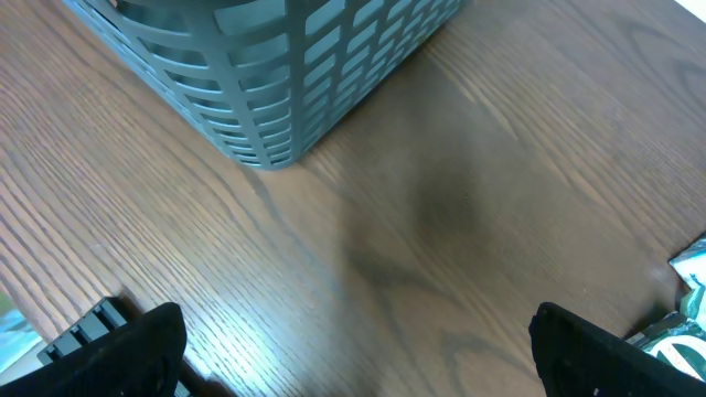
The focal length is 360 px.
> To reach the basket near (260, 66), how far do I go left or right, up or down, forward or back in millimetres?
41mm left / 55mm up / 96mm forward.
